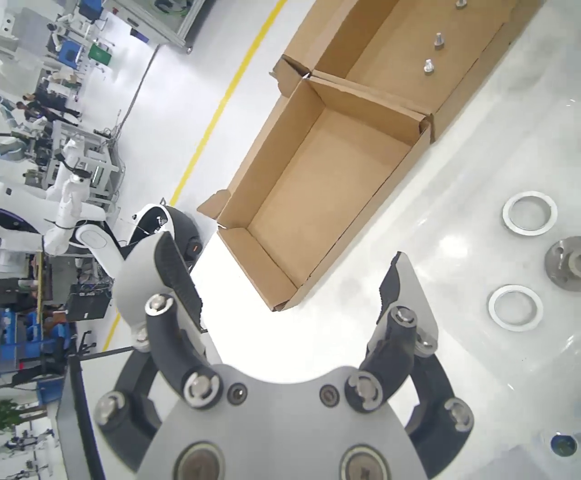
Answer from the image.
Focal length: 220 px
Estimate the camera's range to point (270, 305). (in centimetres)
approximately 34 centimetres

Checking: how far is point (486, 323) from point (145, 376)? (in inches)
approximately 13 inches

